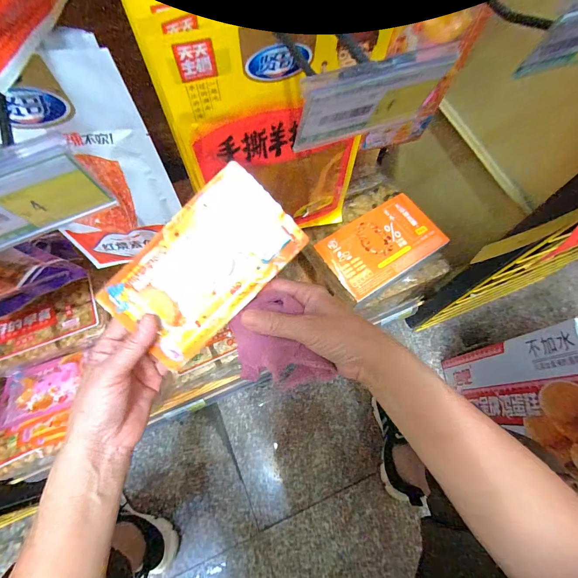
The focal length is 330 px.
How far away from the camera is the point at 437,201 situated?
64.2cm

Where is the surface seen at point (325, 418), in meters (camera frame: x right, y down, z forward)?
(0.084, 0.298, 0.745)

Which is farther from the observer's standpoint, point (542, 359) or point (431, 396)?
point (542, 359)

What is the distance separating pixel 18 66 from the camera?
178 millimetres

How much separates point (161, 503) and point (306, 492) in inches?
12.20

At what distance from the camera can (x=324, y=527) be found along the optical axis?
675mm

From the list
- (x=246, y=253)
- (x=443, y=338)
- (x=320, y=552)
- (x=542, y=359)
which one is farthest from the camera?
(x=443, y=338)

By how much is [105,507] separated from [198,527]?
52.9cm

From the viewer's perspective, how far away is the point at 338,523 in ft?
2.229

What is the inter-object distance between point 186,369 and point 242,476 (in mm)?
308

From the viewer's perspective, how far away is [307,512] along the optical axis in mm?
681

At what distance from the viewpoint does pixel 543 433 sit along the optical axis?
49.5 cm

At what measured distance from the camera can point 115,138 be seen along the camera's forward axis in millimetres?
258

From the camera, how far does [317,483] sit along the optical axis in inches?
27.59

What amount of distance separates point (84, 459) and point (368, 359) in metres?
0.235

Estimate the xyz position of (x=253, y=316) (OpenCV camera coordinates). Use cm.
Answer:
(-2.9, 2.2, 26.6)

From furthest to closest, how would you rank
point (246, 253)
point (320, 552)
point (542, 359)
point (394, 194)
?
1. point (320, 552)
2. point (394, 194)
3. point (542, 359)
4. point (246, 253)

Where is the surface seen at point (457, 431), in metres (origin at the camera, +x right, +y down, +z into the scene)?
(0.130, 0.110, 0.251)

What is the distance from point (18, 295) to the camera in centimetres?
39.7

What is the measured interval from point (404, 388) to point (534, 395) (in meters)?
0.384

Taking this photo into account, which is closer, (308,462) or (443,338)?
(308,462)

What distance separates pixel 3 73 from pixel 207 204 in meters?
0.142
